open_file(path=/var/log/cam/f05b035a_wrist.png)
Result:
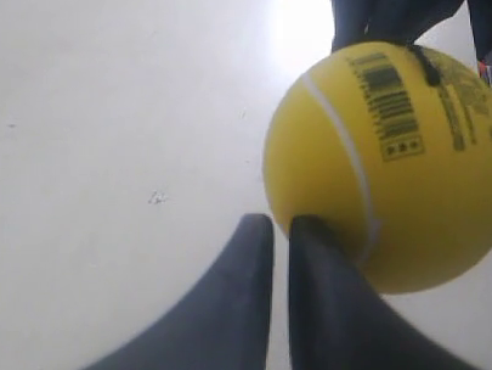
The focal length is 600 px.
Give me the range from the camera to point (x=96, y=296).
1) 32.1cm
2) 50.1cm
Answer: 1
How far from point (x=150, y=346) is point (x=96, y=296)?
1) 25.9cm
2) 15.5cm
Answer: 1
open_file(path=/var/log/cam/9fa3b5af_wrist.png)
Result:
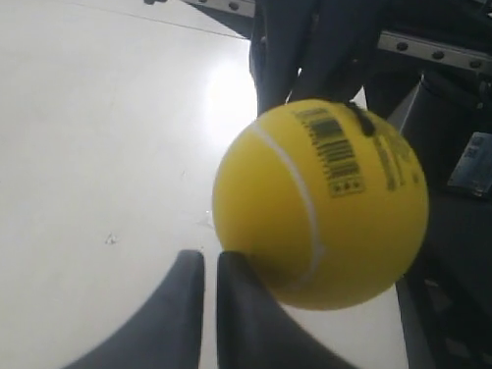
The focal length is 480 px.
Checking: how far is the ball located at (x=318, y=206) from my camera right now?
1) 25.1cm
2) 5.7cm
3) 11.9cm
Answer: 3
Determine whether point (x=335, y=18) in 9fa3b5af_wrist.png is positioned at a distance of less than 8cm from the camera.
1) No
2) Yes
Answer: 1
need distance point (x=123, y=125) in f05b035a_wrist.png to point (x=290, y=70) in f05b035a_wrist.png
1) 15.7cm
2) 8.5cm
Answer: 1
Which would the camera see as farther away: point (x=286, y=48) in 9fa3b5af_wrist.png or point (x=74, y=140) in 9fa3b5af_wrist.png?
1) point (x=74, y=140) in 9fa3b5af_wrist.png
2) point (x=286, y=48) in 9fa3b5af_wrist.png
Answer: 1
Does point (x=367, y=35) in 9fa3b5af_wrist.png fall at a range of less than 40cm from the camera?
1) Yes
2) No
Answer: 1
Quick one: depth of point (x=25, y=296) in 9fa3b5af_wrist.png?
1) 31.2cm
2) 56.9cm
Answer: 1
